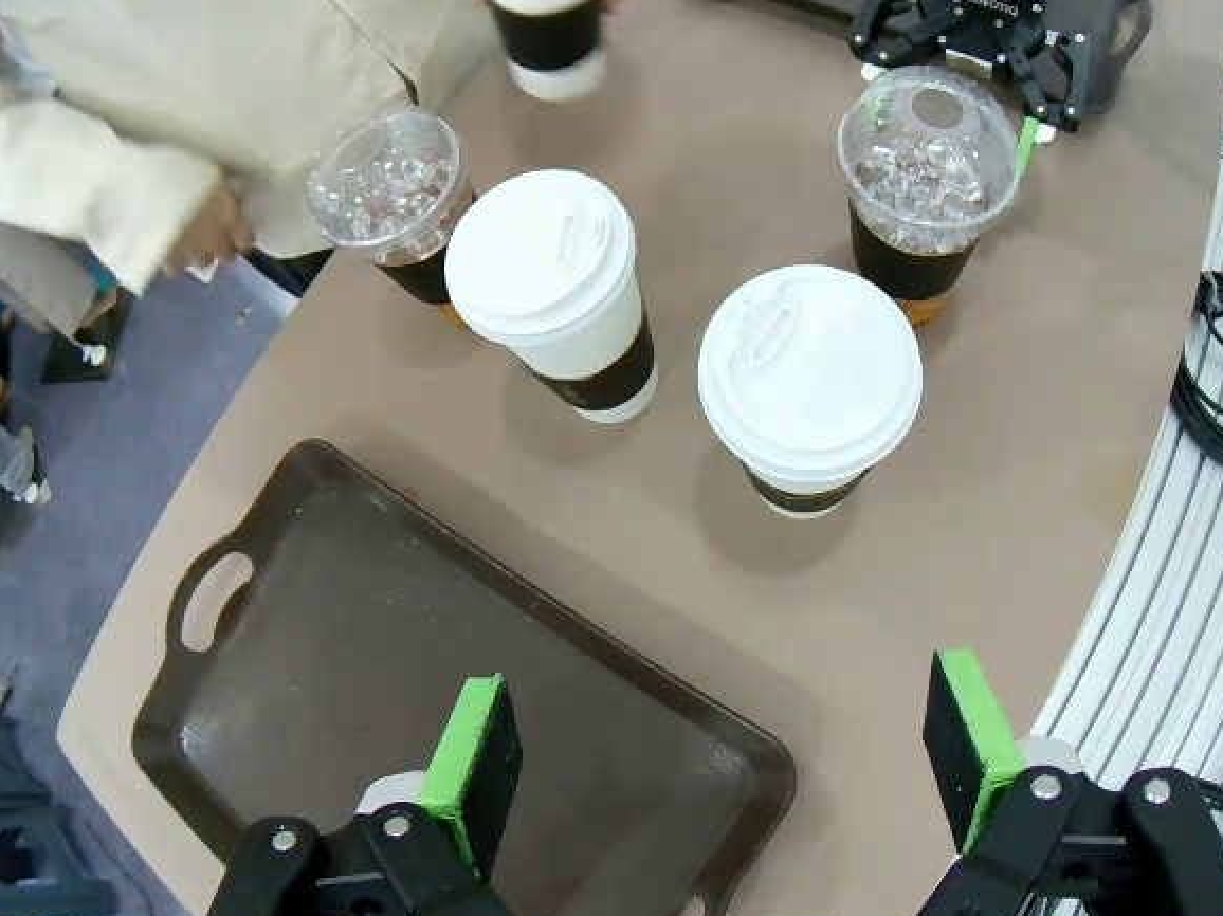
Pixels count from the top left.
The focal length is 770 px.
Could you estimate how far the sleeve is from the camera, in m? Number only. Answer: 0.44
Check whether the width of the paper cup at 811,362 is under 0.2 m. Yes or no? Answer: yes
